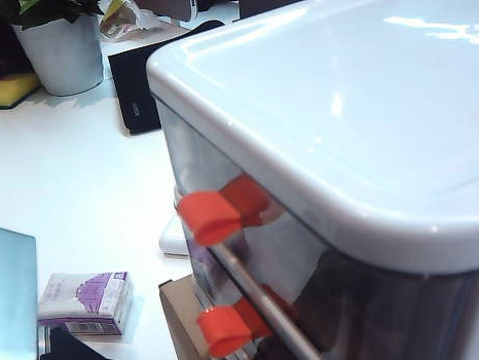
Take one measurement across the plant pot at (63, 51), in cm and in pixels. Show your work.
True span ≈ 12.7 cm
Edge pixels: (31, 62), (99, 51)
Apparent span = √((99 − 31)² + (62 − 51)²) = 69 px
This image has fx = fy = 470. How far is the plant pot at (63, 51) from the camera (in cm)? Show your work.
Depth = focal length × true span / apparent span = 470 × 12.7 / 69 = 86.5 cm
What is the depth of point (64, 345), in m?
0.202
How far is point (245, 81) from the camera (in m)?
0.135
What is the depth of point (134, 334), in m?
0.395
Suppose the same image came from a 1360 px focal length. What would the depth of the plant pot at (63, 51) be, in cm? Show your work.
Depth = focal length × true span / apparent span = 1360 × 12.7 / 69 = 250.3 cm
